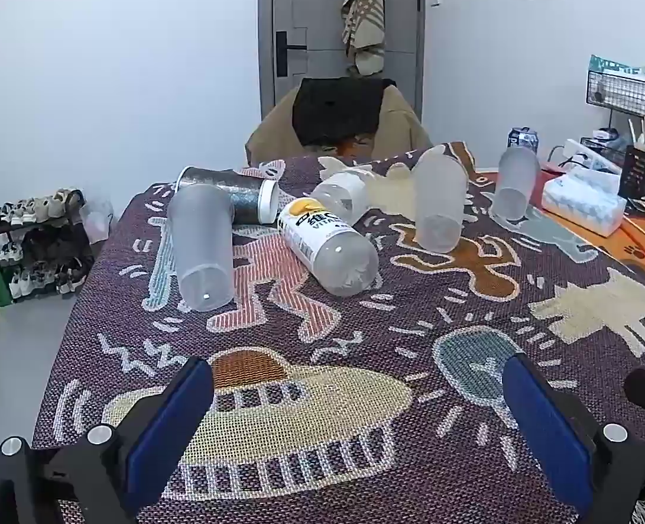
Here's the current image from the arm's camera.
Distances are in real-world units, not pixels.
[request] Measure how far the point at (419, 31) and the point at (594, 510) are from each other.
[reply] ~7.0 ft
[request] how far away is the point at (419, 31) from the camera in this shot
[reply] ~5.4 ft
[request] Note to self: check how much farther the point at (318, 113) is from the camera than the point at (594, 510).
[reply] ~3.4 ft
